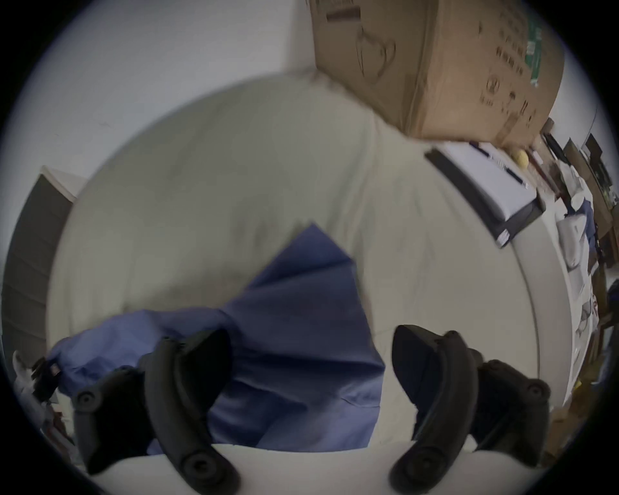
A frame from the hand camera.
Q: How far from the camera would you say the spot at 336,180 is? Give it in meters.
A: 0.182
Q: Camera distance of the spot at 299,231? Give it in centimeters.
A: 15.8
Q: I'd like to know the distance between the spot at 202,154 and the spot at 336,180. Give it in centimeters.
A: 21.4
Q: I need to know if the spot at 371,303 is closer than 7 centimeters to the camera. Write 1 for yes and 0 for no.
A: 0
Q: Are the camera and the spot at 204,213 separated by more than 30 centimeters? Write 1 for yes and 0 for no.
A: 0
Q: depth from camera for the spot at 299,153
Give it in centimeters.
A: 20.6
